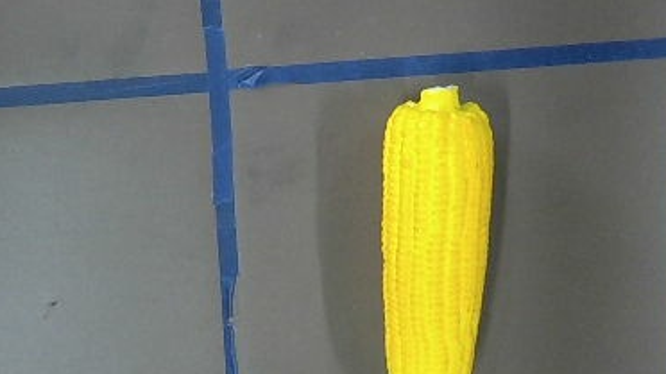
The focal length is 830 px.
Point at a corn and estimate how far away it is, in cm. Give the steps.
Pixel: (441, 140)
Edge pixels: (384, 270), (484, 273)
Apparent size = sqrt((484 - 384)**2 + (273 - 270)**2) = 100 px
Actual size ~ 4.7 cm
Distance = focal length * actual size / apparent size = 830 * 4.7 / 100 = 39.0 cm
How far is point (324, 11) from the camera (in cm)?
40.6
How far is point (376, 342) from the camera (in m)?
0.44
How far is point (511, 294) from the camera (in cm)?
43.7
